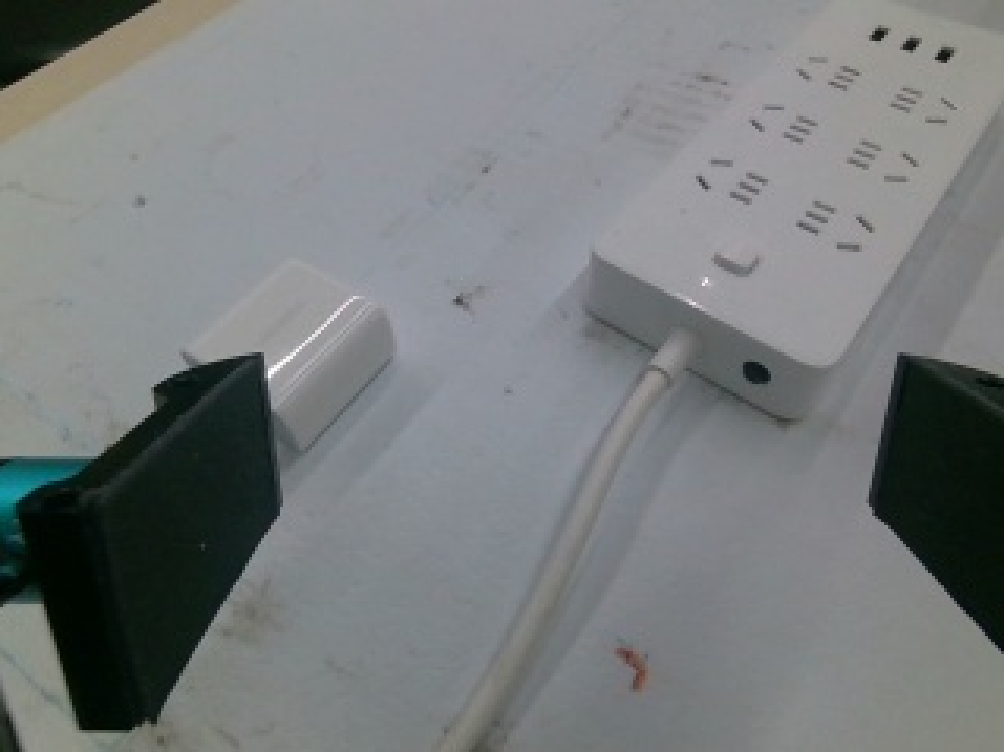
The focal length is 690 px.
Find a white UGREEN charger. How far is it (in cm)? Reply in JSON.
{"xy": [303, 322], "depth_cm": 21.6}
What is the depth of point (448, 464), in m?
0.22
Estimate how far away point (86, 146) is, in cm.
31.8
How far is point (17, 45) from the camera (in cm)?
82.3
